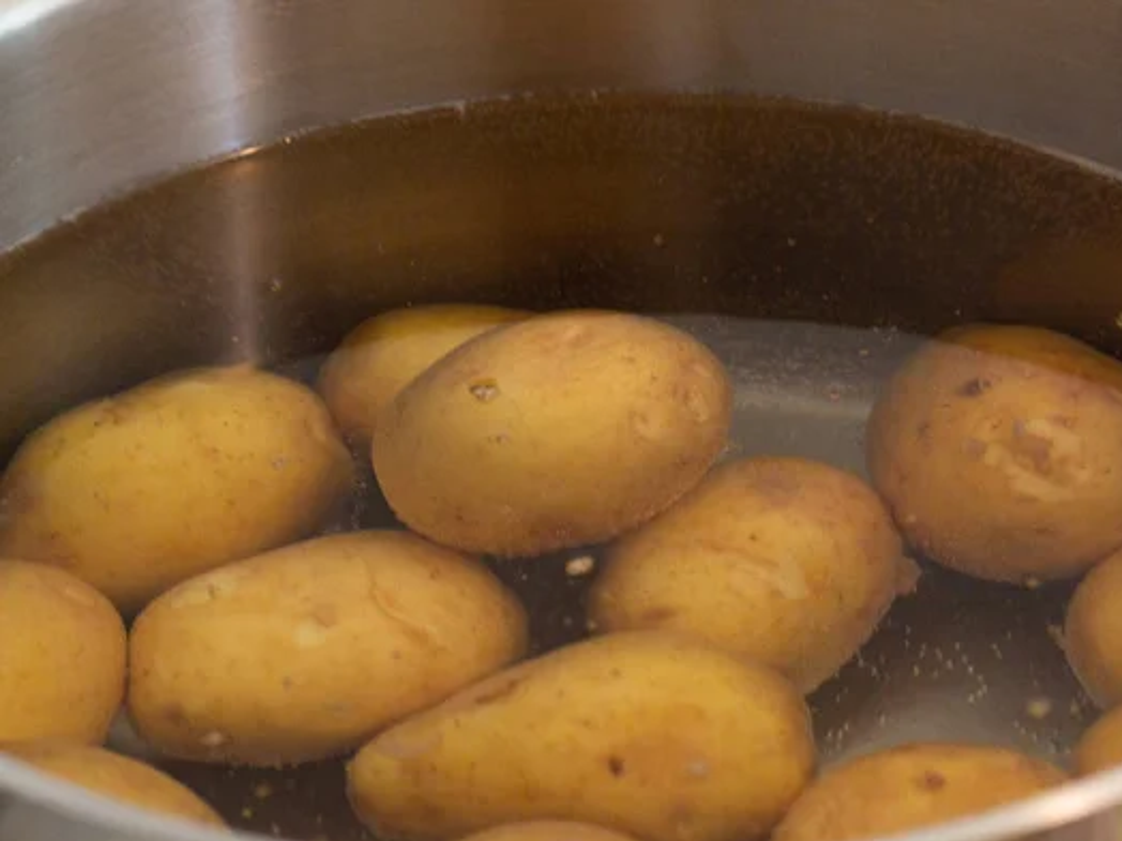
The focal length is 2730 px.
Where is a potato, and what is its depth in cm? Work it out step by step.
Location: (313, 647)
Opposite edges: (129, 694), (514, 600)
Size in pixels = √((514 − 129)² + (694 − 600)²) = 396 px
Actual size ≈ 7.2 cm
Distance = focal length × actual size ÷ size in pixels = 2730 × 7.2 ÷ 396 = 49.6 cm
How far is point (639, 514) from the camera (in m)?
0.524
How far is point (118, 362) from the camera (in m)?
0.592
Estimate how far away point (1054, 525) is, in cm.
52.6
